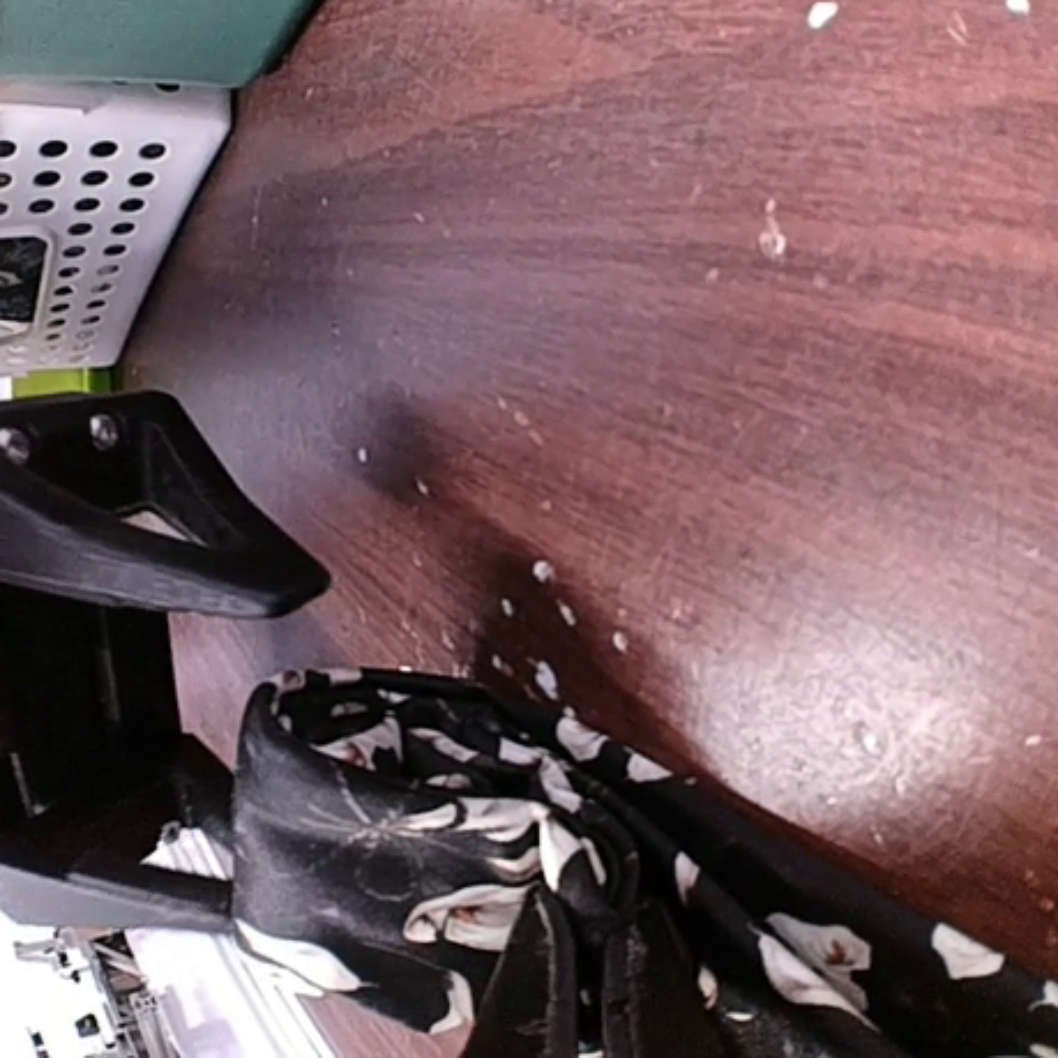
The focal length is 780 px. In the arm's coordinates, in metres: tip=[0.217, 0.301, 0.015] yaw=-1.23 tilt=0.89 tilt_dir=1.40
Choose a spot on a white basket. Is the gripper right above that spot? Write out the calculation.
White basket: at (91, 169)
Spot straight below the gripper: (635, 898)
Offset right in the image ≈ -0.170 m
Offset up in the image ≈ 0.154 m
Image right, in the arm's axes = (cos(yaw), sin(yaw)) = (cos(-1.23), sin(-1.23)) = (0.334, -0.942)
Image up, in the arm's axes = (-sin(yaw), cos(yaw)) = (0.942, 0.334)
Move = offset right × image right + offset up × image up = -0.170 × (0.334, -0.942) + 0.154 × (0.942, 0.334) = (0.088, 0.212) m
New position = tip + move = (0.217, 0.301) + (0.088, 0.212) = (0.305, 0.513) m
Length of the move = √(0.088² + 0.212²) = 0.230 m
Lined up (within 0.02 m)? 0.230 ≥ 0.02, so no
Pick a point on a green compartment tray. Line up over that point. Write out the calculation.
Green compartment tray: at (213, 19)
Spot straight below the gripper: (635, 898)
Offset right in the image ≈ -0.095 m
Offset up in the image ≈ 0.165 m
Image right, in the arm's axes = (cos(yaw), sin(yaw)) = (cos(-1.23), sin(-1.23)) = (0.334, -0.942)
Image up, in the arm's axes = (-sin(yaw), cos(yaw)) = (0.942, 0.334)
Move = offset right × image right + offset up × image up = -0.095 × (0.334, -0.942) + 0.165 × (0.942, 0.334) = (0.124, 0.145) m
New position = tip + move = (0.217, 0.301) + (0.124, 0.145) = (0.341, 0.446) m
Length of the move = √(0.124² + 0.145²) = 0.191 m
Already lined up (within 0.02 m)? 0.191 ≥ 0.02, so no
